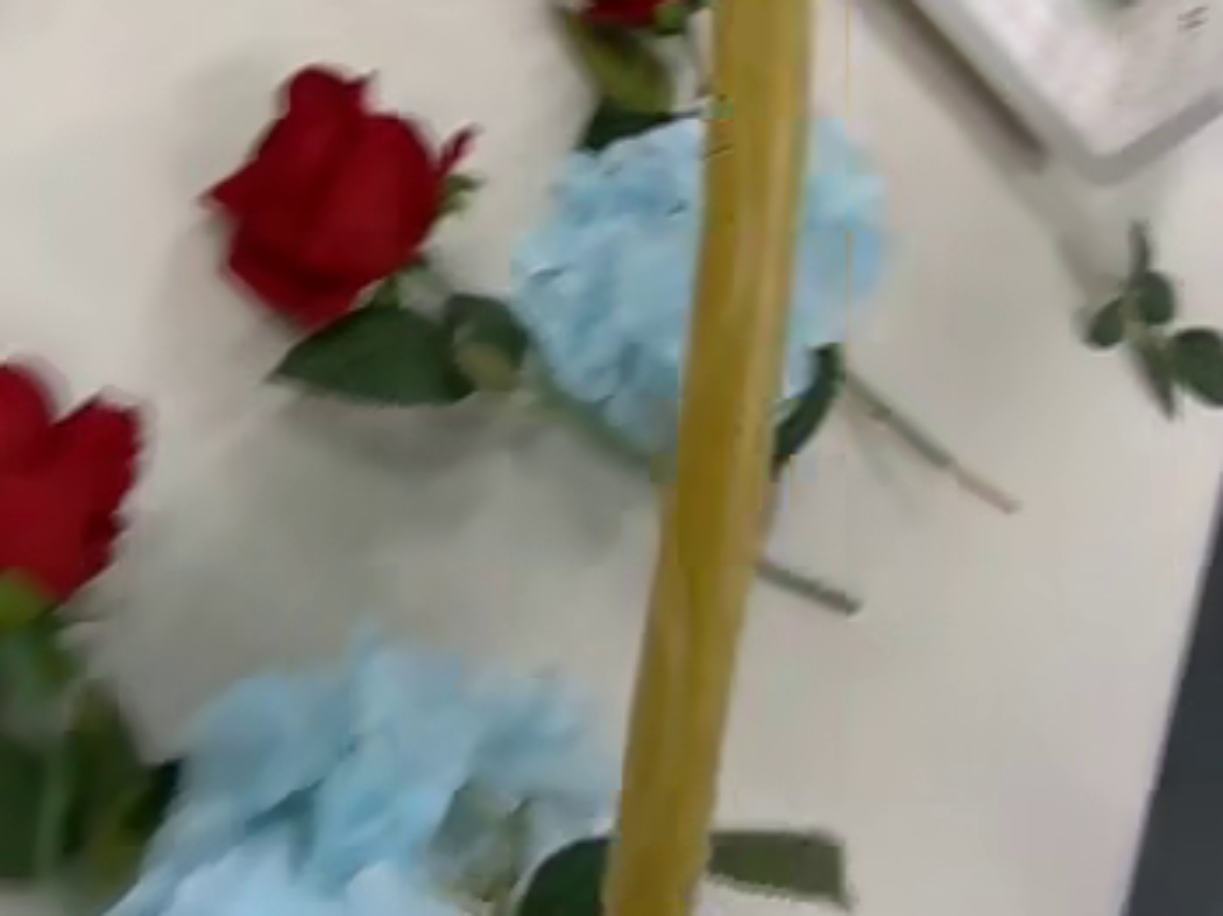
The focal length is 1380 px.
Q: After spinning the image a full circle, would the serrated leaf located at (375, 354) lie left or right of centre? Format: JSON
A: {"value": "left"}
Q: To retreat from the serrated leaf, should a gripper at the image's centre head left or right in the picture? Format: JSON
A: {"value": "right"}
